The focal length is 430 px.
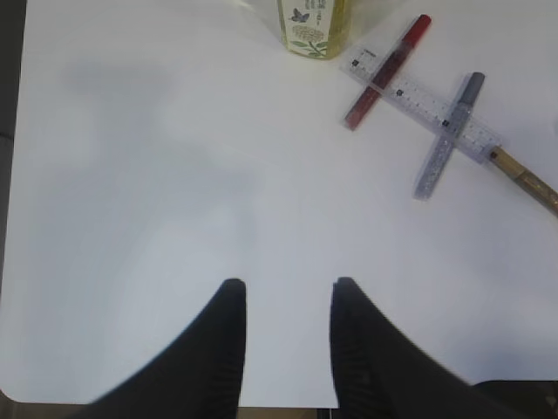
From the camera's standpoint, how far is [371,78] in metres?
0.411

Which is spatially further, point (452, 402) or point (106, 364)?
point (106, 364)

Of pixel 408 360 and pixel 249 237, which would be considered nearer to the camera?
pixel 408 360

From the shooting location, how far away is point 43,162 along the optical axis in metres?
0.425

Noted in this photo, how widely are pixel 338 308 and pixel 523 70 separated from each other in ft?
1.308

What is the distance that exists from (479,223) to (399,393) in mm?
360

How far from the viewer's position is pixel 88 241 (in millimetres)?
411

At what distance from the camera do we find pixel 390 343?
0.084m

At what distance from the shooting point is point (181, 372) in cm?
7.4

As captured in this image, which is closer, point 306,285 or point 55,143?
point 306,285

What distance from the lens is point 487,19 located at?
16.31 inches

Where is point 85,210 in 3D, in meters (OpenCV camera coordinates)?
(-0.187, 0.015, 0.416)

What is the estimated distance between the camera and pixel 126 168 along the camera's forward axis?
0.419 meters

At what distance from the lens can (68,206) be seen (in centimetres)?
41.7

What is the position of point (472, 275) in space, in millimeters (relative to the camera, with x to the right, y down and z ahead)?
(171, 71, 384)

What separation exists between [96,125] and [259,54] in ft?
0.577

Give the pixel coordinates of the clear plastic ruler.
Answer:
(429, 106)

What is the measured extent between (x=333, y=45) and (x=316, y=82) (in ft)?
0.125
